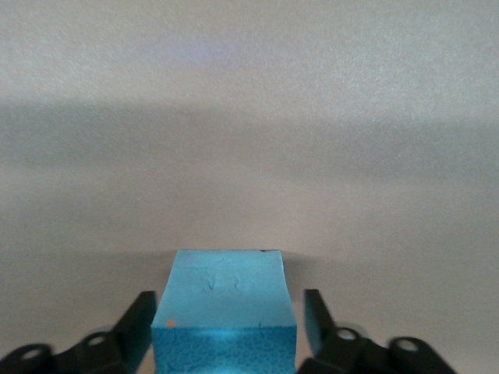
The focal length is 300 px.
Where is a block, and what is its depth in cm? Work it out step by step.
Pixel: (224, 319)
Opposite edges: (157, 312), (292, 312)
Apparent size = 292 − 157 = 135 px
Real size ≈ 5.5 cm
Depth = focal length × real size / apparent size = 300 × 5.5 / 135 = 12.2 cm
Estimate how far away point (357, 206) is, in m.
0.168
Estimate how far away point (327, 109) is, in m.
0.154
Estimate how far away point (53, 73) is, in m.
0.145
